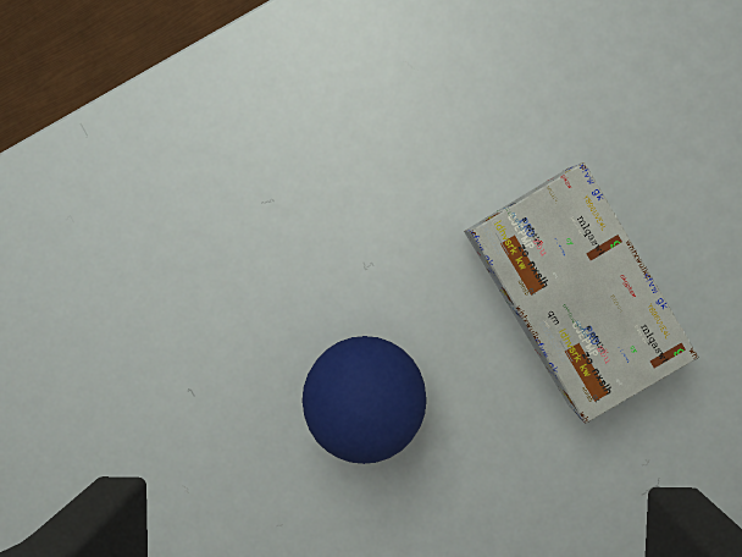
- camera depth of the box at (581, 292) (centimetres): 27.2
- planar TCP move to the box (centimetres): right 8.7, up 2.8
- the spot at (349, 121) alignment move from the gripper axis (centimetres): left 2.5, up 11.3
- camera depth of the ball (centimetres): 24.7
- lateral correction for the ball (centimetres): left 1.4
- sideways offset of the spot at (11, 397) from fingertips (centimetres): left 20.7
